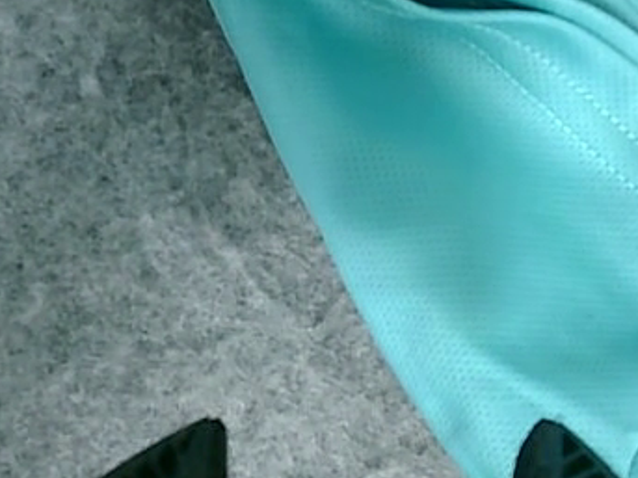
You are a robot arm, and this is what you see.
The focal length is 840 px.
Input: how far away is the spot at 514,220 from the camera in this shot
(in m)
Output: 0.164 m
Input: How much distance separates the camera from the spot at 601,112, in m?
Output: 0.162 m
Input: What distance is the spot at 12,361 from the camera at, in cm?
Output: 16.5 cm
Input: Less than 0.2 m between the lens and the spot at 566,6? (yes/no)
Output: yes
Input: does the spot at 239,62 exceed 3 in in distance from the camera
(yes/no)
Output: yes
